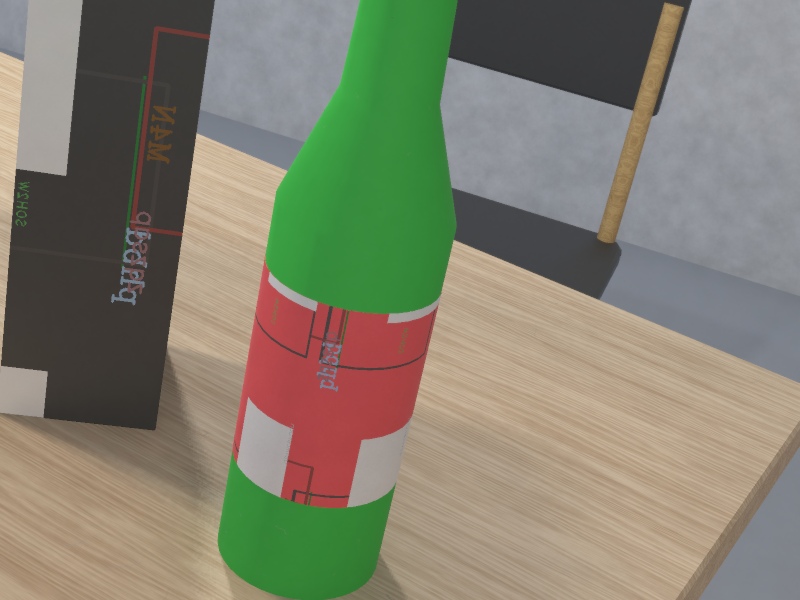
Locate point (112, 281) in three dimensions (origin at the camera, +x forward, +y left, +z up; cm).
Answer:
(50.2, 11.1, 0.7)

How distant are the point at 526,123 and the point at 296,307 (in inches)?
113.53

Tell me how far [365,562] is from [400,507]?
0.06m

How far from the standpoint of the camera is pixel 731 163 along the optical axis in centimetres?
311.3

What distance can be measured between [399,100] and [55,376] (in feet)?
0.68

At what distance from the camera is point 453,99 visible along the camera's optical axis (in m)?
3.28

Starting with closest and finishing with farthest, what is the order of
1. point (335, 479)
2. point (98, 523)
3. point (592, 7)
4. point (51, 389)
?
point (335, 479), point (98, 523), point (51, 389), point (592, 7)

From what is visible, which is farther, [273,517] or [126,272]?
[126,272]

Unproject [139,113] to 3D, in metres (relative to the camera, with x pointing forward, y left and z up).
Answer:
(0.473, 0.094, 0.068)

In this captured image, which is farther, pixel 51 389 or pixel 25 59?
pixel 51 389

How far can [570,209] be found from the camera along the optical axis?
328.5cm

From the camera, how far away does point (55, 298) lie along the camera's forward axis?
50.2cm

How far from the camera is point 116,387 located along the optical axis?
1.715 ft

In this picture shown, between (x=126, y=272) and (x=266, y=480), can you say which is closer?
(x=266, y=480)

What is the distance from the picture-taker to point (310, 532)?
0.45 metres

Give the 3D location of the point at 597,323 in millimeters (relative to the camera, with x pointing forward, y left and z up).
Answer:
(715, -108, -13)

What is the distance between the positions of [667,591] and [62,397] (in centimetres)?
25.1

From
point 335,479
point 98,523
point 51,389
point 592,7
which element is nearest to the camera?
point 335,479

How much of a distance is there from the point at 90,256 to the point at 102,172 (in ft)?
0.11

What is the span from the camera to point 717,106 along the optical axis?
3076 mm

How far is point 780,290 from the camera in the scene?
3.18 metres

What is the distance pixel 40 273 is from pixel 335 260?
0.15 m

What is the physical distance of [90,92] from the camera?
18.40 inches
